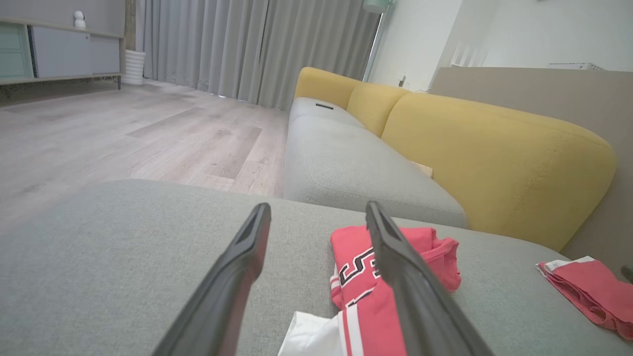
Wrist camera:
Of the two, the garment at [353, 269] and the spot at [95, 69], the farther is the spot at [95, 69].
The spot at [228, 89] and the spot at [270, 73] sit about 0.65 metres from each other.
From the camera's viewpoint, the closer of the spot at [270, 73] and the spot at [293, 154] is the spot at [293, 154].
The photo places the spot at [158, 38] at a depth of 3.13 metres.
